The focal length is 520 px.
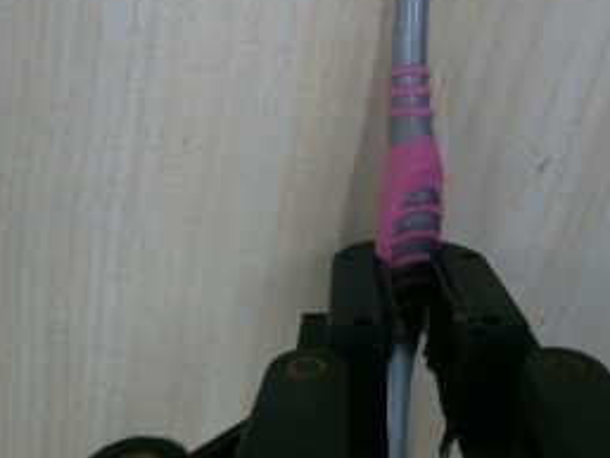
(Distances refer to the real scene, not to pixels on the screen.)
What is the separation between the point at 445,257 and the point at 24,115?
0.265ft

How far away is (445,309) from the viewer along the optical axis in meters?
0.078

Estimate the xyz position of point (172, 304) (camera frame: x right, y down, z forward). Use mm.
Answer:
(-27, 16, 110)

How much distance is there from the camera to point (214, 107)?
0.330 ft

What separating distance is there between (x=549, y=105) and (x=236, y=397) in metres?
0.090

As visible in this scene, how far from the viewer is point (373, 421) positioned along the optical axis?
0.242ft

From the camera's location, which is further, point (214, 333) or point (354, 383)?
point (214, 333)

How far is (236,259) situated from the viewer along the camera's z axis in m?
0.107

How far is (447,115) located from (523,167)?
0.019 m

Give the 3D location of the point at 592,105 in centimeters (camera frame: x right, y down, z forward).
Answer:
(5.8, -2.5, 9.9)

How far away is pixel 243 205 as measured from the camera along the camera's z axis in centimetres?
10.5

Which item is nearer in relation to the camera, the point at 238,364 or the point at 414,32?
the point at 414,32

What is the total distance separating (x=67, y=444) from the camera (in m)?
0.118

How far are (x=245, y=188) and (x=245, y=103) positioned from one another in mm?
16

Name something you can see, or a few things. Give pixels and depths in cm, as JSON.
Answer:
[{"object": "toothbrush", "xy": [407, 207], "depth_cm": 8.3}]

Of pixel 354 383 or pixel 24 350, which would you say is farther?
pixel 24 350

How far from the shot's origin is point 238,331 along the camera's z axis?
0.111 metres

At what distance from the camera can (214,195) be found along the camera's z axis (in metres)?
0.105
